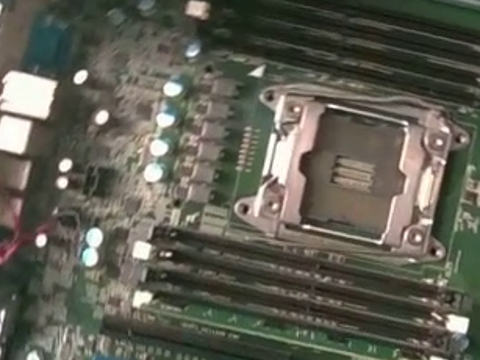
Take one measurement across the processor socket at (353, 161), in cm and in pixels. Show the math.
Physical span ≈ 7.0 cm
Endpoints: (342, 241), (363, 97)
Span in pixels = √((363 − 342)² + (241 − 97)²) = 146 px
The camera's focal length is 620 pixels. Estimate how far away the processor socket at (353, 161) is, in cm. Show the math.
Depth = focal length × physical span / span in pixels = 620 × 7.0 / 146 = 29.7 cm
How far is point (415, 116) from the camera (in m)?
0.30
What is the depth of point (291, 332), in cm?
29.3
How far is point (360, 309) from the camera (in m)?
0.29
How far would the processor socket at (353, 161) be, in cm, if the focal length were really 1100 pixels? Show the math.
Depth = focal length × physical span / span in pixels = 1100 × 7.0 / 146 = 52.7 cm
